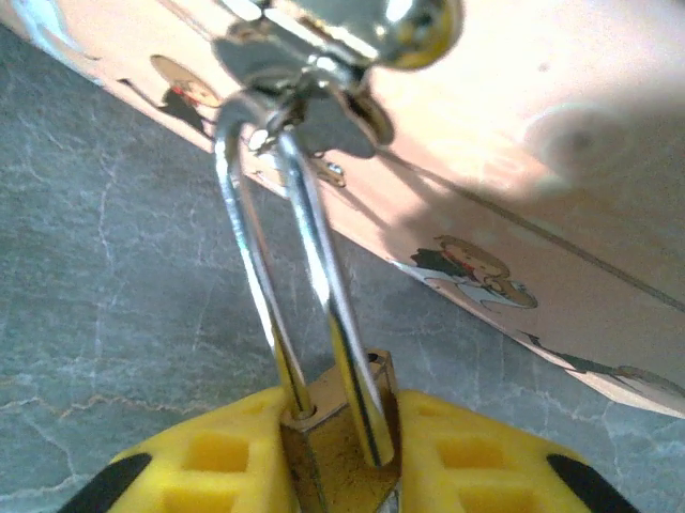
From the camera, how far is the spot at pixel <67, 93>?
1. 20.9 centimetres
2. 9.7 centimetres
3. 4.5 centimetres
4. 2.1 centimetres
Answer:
2
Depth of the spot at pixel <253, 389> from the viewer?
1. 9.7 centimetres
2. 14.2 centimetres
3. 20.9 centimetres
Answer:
1
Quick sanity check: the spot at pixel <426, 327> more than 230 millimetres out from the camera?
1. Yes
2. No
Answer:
2
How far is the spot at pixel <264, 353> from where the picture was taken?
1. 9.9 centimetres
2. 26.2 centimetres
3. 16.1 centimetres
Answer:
1
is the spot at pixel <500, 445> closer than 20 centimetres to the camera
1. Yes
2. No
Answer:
1
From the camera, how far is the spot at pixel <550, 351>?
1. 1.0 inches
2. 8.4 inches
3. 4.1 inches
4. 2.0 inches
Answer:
3
